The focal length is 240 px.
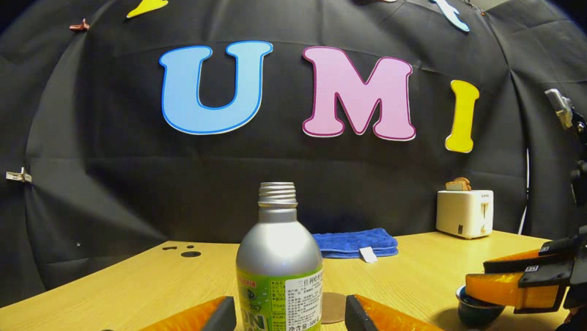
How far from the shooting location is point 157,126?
0.505m

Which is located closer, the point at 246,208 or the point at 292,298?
the point at 292,298

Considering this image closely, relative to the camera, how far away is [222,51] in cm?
52.0

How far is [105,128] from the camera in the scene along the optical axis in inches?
18.67

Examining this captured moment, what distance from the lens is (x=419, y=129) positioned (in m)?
0.614

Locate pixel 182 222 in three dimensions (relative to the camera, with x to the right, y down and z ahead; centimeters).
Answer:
(-29.4, 16.2, 54.9)

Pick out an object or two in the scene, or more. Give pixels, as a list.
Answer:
- teacup [473,306]
- water bottle [278,289]

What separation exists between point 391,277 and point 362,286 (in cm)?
6.8

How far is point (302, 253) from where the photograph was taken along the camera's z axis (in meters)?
0.133

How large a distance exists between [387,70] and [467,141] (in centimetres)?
40.3

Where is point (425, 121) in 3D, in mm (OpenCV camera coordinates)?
(393, -160, 616)

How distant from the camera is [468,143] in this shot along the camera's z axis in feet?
2.141

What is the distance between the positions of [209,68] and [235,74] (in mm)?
70

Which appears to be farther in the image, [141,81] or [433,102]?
[433,102]

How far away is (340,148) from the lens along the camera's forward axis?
22.91 inches

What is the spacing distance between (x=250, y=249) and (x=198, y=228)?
0.494 m

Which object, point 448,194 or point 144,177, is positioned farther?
point 448,194

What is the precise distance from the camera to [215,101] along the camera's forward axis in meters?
0.522
